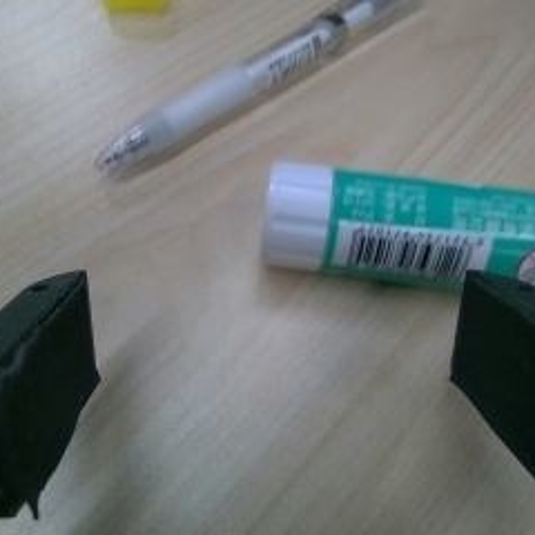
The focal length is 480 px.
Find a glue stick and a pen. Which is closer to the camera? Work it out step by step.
Glue stick: at (397, 228), depth ≈ 10.4 cm
Pen: at (212, 99), depth ≈ 14.5 cm
Compare the depths: 10.4 < 14.5
Answer: glue stick
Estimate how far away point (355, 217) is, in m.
0.105
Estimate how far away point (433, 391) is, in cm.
11.1
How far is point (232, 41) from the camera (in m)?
0.172
